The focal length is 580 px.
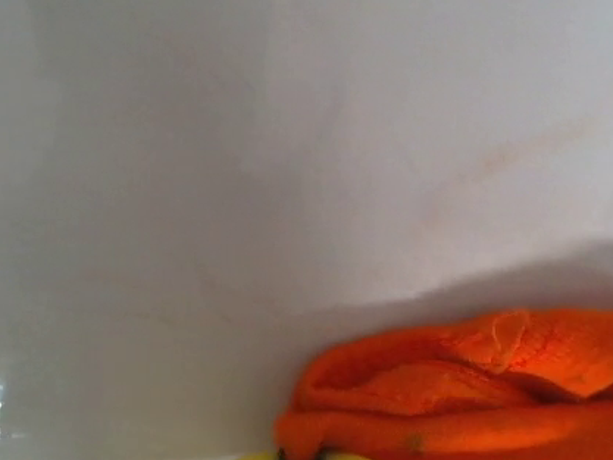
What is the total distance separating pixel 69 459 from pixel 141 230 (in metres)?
0.040

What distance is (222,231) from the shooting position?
83 mm

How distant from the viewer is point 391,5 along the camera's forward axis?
79 millimetres

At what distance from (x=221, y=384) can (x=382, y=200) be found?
0.125 ft

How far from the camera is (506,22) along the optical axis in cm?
8.4

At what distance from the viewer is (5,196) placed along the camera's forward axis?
0.075 metres

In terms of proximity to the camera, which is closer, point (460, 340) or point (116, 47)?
point (116, 47)

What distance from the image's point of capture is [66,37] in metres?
0.071

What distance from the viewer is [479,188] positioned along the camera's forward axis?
91 mm

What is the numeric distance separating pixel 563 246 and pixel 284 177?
49 millimetres

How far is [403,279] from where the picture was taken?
92mm

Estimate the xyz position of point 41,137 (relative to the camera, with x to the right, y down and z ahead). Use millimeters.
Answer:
(-34, -12, 74)

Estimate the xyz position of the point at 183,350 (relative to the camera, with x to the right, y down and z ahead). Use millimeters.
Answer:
(-19, 18, 87)

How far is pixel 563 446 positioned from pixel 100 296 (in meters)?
0.081

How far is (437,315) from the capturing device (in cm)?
9.5

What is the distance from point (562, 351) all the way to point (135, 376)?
7.0 centimetres

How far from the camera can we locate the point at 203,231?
82mm

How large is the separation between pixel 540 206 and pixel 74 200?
71 millimetres

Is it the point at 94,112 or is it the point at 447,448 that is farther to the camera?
the point at 447,448

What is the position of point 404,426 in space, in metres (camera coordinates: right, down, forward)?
(0.016, 0.032, 0.093)
